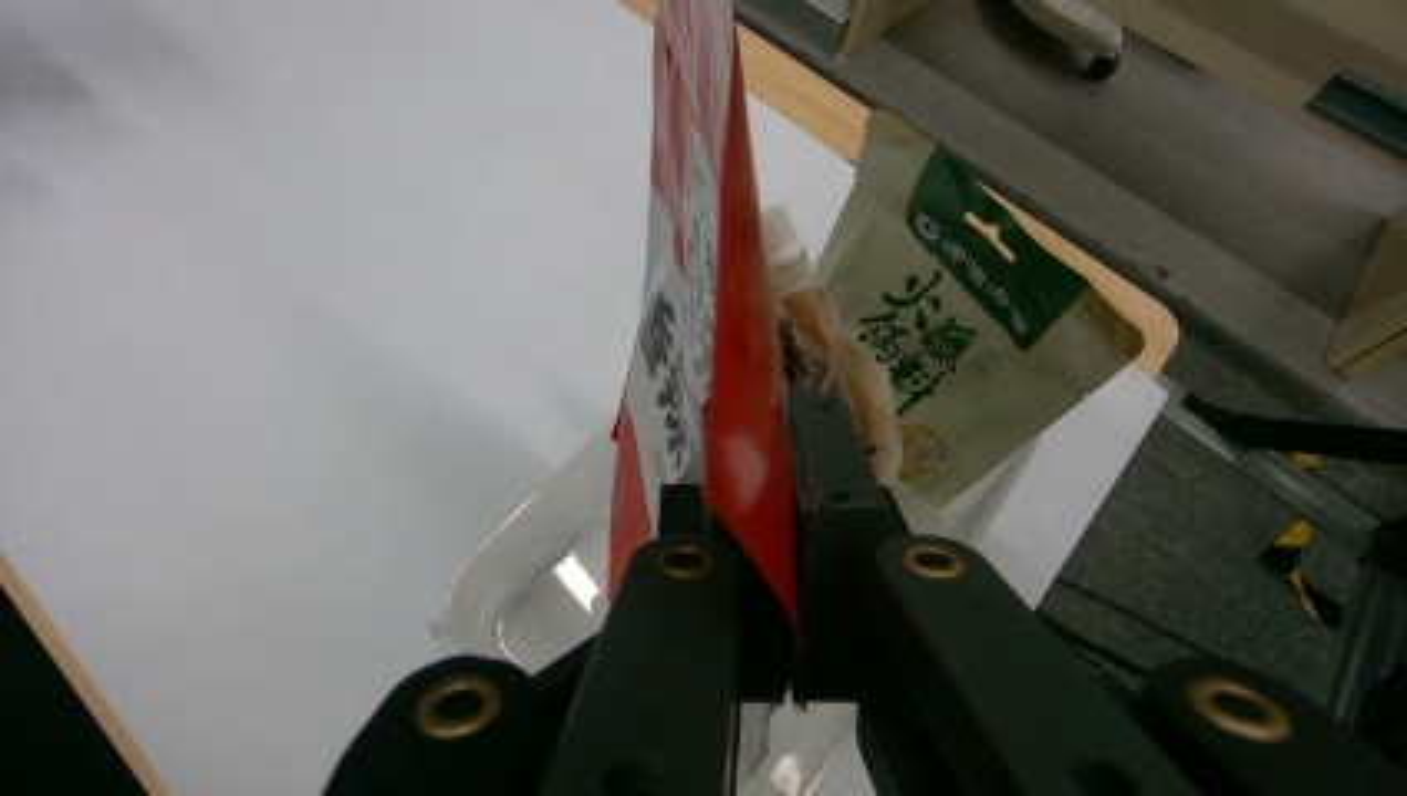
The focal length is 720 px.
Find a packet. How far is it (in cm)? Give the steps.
Pixel: (993, 336)
Edge pixels: (833, 230), (1043, 428)
Apparent size = √((1043 − 833)² + (428 − 230)²) = 289 px
Real size ≈ 12.1 cm
Distance = focal length × real size ÷ apparent size = 720 × 12.1 ÷ 289 = 30.1 cm
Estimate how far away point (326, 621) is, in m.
0.30
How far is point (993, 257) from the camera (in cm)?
26.1
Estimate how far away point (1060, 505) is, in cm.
38.5
